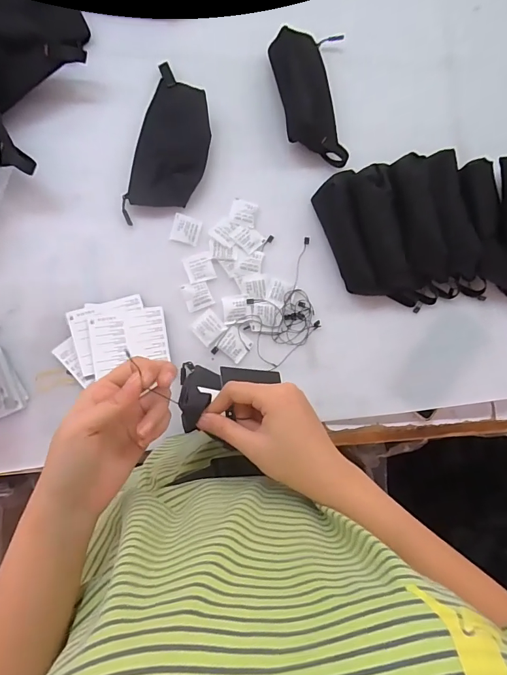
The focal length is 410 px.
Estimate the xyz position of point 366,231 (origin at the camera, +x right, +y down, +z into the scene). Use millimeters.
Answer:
(158, -149, 570)

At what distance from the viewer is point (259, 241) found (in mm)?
600

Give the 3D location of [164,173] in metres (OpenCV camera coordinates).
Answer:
(-0.126, -0.232, 0.576)

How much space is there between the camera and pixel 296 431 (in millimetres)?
323

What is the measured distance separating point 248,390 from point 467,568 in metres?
0.228

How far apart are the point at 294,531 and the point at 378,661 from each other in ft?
0.359

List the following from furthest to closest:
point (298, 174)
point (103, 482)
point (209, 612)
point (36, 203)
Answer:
point (298, 174)
point (36, 203)
point (103, 482)
point (209, 612)

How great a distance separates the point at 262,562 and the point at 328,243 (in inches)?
18.41

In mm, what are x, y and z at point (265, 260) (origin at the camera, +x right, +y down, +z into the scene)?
(18, -113, 597)

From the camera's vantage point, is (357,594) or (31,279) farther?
(31,279)

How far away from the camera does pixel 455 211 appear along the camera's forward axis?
56.1cm

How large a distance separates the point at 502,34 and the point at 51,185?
30.20 inches

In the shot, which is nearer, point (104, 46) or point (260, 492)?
point (260, 492)

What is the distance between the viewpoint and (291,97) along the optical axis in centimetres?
56.9

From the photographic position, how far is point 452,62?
684mm

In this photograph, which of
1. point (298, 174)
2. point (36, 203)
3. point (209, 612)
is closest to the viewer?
point (209, 612)

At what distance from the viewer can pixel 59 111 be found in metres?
0.569

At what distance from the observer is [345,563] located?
25.1cm

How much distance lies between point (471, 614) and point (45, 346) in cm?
53.9

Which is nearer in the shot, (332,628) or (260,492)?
(332,628)

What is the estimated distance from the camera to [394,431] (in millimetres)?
600

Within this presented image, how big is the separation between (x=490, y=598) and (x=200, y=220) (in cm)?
53.3

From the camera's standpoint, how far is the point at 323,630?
19.7 cm
